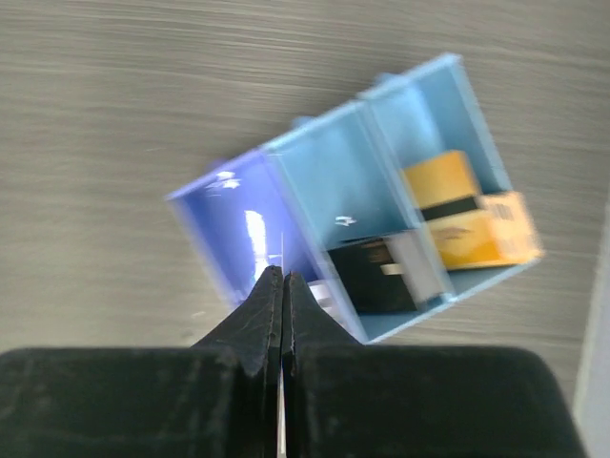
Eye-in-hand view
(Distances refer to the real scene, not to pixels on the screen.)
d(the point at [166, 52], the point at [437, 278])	29.1 centimeters
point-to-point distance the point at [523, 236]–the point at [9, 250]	42.4 centimeters
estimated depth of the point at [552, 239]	39.3 centimeters
